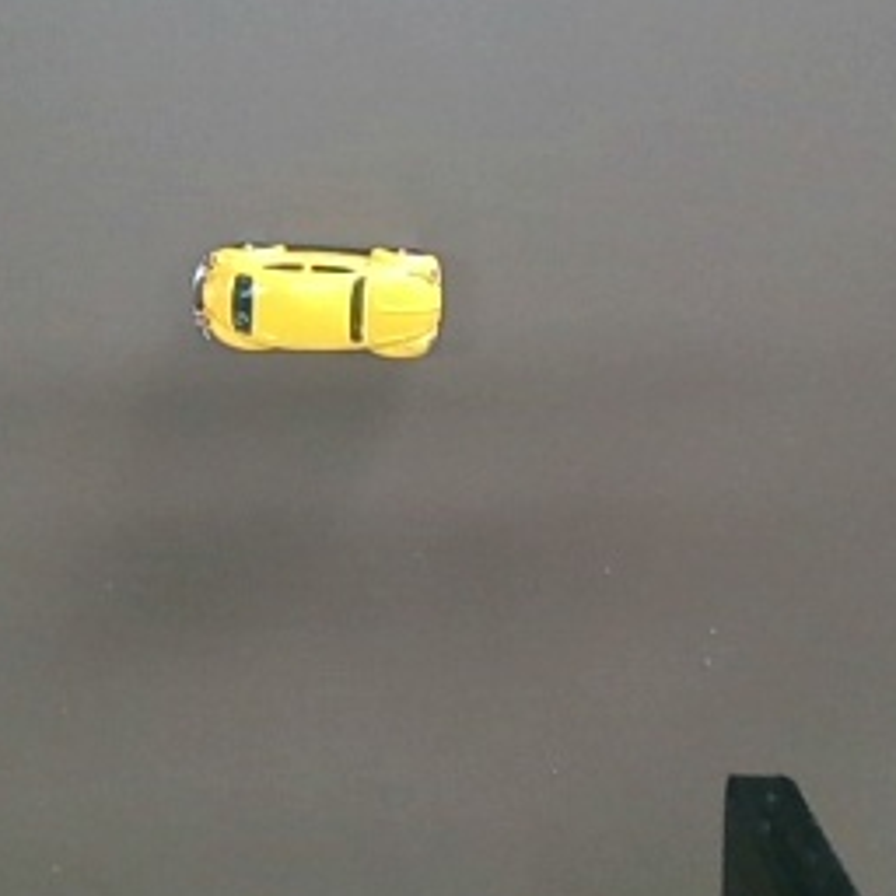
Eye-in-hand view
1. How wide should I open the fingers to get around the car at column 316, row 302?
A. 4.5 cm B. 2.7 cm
A
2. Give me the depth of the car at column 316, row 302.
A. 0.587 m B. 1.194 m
A
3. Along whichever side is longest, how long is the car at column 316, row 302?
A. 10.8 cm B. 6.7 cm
A
